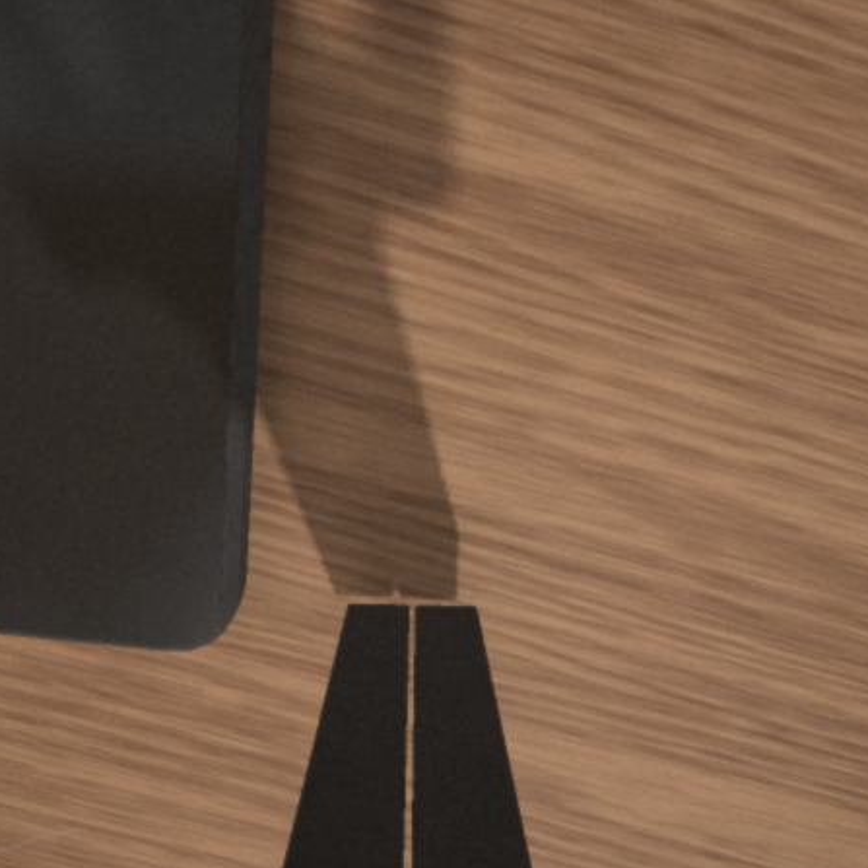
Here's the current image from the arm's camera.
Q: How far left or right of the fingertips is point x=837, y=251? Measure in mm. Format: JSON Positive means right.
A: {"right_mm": 54}
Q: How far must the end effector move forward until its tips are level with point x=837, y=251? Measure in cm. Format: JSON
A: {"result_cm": 0.7}
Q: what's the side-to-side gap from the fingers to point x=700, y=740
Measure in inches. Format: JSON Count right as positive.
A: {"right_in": 1.7}
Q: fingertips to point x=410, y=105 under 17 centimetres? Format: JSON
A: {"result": true}
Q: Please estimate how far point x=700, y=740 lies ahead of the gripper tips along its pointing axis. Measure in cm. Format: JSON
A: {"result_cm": 0.6}
